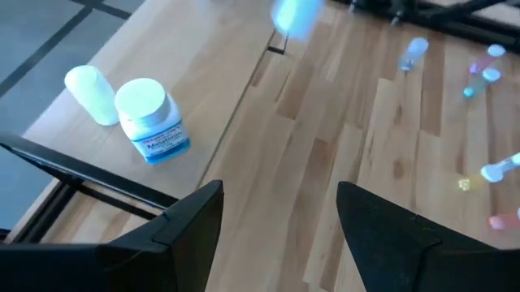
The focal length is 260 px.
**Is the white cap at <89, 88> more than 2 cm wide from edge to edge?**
Yep.

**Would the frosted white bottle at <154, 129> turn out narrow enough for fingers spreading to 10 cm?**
Yep.

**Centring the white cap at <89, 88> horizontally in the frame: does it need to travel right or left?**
Right.

